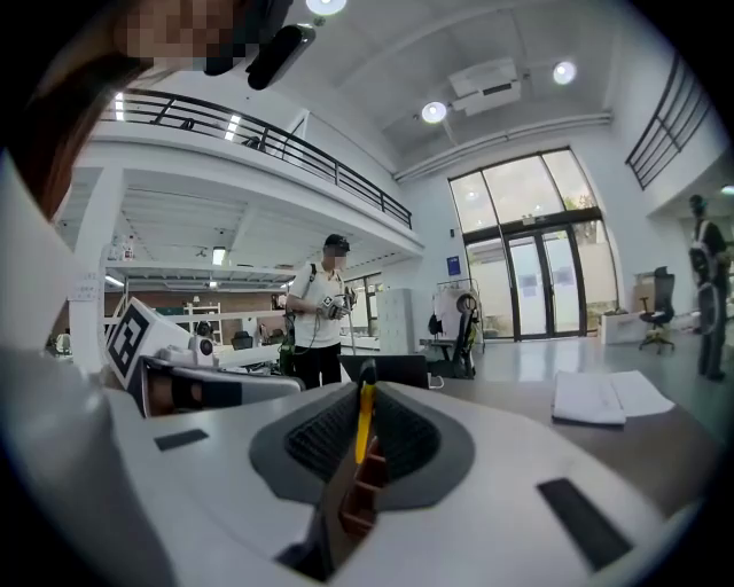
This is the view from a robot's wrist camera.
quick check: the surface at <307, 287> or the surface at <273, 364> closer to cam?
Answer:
the surface at <307, 287>
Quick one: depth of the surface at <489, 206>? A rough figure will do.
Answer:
3.3 meters
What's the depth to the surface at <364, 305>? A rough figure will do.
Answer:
5.3 meters
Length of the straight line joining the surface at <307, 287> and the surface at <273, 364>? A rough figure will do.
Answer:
1.1 meters
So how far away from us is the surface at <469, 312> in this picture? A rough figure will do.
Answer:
1.3 meters
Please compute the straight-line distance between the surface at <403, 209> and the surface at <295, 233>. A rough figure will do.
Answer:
2.6 meters
